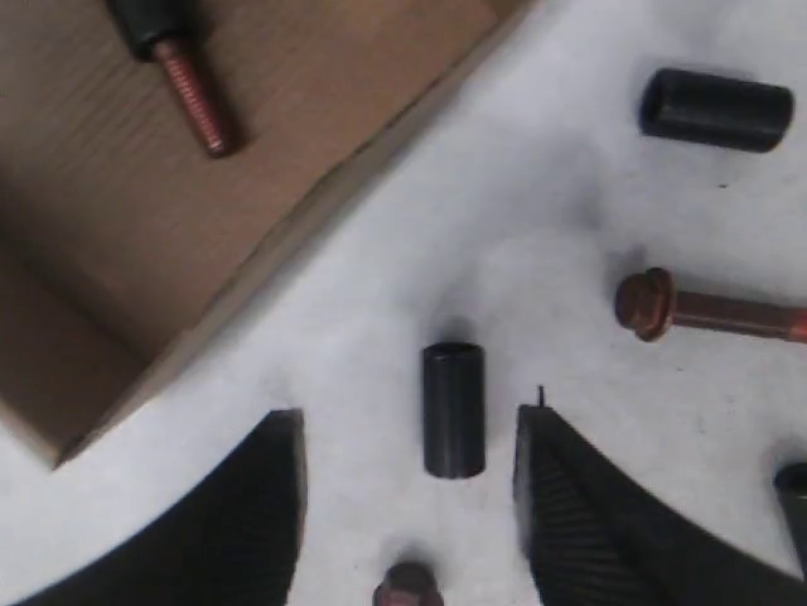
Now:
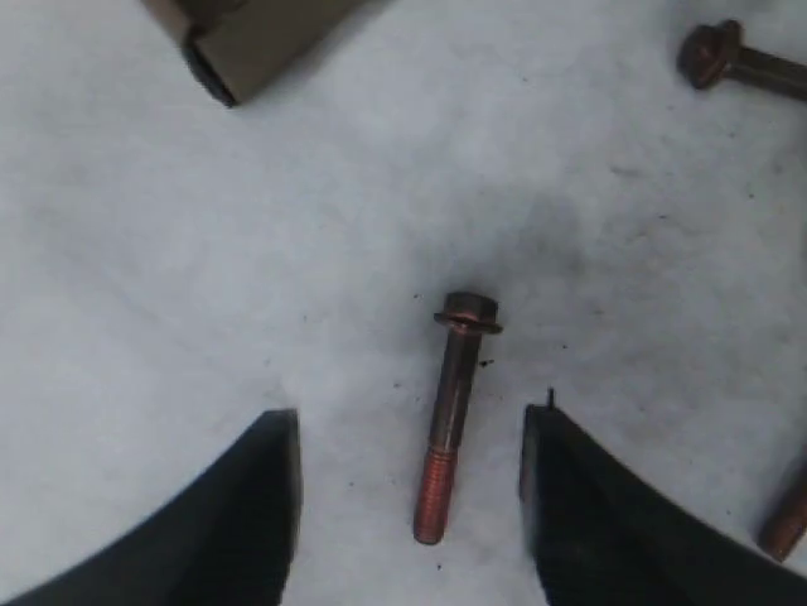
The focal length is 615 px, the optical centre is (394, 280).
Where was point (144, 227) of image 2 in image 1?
[62, 542]
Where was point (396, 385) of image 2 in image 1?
out of view
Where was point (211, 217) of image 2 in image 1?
[127, 524]
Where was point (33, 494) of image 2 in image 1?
out of view
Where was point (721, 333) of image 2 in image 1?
hidden
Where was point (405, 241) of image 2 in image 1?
[329, 522]
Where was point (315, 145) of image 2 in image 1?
[224, 439]
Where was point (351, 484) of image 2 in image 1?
out of view
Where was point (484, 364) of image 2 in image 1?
out of view
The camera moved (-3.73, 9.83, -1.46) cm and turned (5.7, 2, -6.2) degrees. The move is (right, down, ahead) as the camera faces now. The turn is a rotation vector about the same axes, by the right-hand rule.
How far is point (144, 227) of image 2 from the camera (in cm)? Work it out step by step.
Match in image 1: (62, 542)
Lens distortion: small
Corrected for the turn = (62, 542) rotated by (-5.7, -2, 6.2) degrees = (-15, 582)
Parallax in y = 582 - 227 = 355 px
Pixels from centre = 582 - 280 = 302 px
Depth = (focal length * move down - pixels from centre * move ahead) / parallax = (615 * 9.83 - 302 * (-1.46)) / 355 = (6045.45 - (-440.92)) / 355 = 6486.37 / 355 = 18.3 cm
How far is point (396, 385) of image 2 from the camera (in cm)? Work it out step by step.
Match in image 1: out of view, so can't triangulate
Depth by eye ~ 19.0 cm
